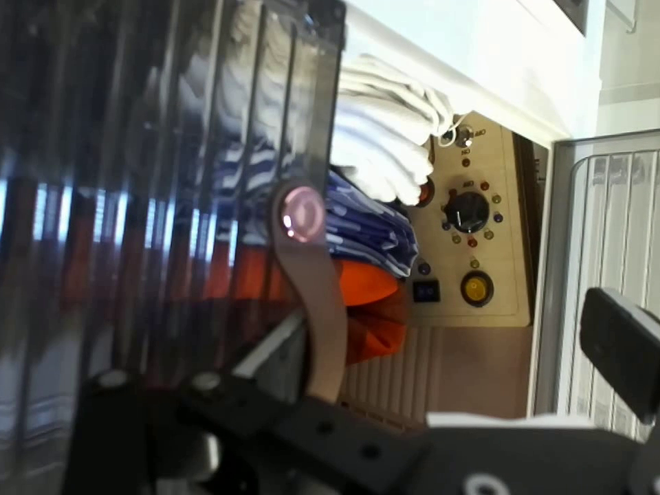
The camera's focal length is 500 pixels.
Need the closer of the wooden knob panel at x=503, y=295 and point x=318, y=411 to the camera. point x=318, y=411
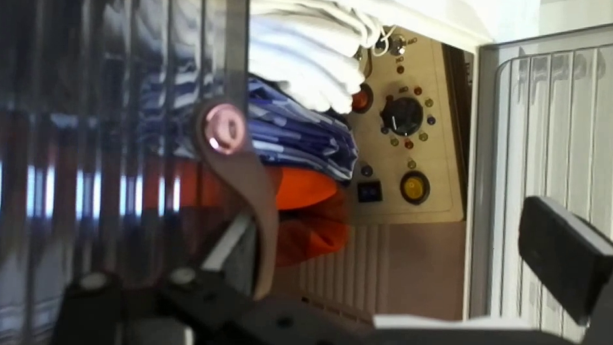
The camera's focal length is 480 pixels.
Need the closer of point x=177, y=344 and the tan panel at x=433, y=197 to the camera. point x=177, y=344
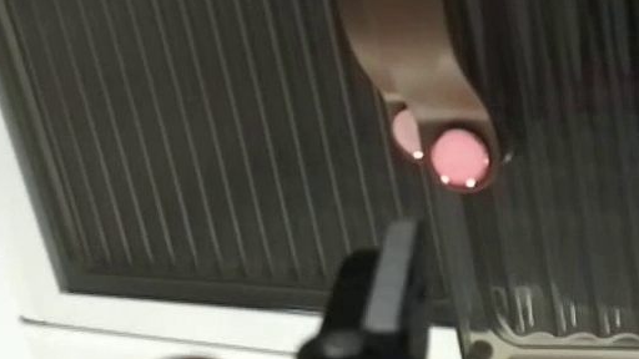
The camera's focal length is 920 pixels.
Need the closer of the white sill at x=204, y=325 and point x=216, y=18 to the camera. point x=216, y=18
